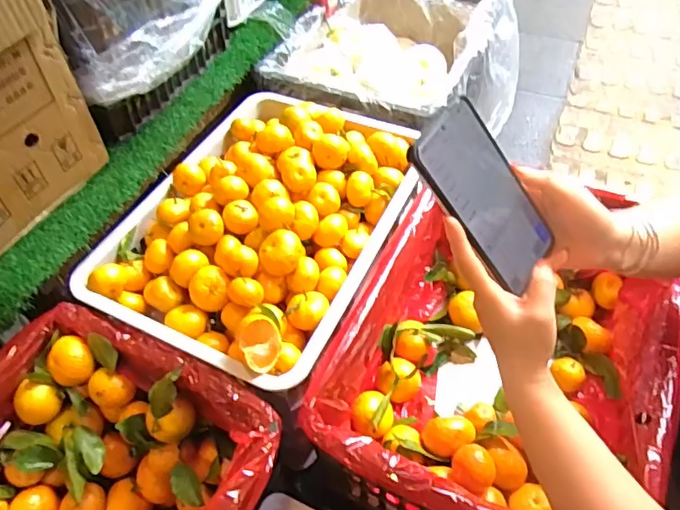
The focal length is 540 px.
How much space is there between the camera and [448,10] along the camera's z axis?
3.719 feet

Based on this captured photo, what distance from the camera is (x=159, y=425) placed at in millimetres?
610

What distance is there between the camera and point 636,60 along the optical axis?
4.543ft

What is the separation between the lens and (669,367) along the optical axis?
566 millimetres

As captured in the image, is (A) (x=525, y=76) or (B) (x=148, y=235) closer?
(B) (x=148, y=235)

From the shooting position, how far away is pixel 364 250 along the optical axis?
69.8 centimetres

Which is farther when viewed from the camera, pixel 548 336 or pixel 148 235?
pixel 148 235

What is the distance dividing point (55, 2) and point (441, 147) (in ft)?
1.55

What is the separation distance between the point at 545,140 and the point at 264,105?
2.079 feet

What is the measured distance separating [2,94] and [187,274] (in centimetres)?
27.2

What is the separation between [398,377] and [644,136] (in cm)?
87.4

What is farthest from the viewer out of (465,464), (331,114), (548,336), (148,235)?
(331,114)

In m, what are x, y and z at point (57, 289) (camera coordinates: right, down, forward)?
(-0.367, 0.045, 0.708)

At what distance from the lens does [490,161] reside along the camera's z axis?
0.43 meters

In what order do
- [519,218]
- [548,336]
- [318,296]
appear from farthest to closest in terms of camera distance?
[318,296]
[519,218]
[548,336]

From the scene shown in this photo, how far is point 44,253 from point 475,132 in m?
0.51

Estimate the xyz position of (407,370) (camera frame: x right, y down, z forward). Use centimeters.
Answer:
(8.8, 15.0, 71.1)

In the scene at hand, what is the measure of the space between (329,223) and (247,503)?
1.145 ft

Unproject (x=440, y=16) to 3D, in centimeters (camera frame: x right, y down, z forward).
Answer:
(21.1, -50.1, 114.4)

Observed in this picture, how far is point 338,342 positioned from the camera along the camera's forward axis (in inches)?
23.98

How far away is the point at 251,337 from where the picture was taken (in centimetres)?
61.0

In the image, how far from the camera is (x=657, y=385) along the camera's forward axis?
0.56 metres

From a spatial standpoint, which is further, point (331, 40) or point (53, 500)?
point (331, 40)
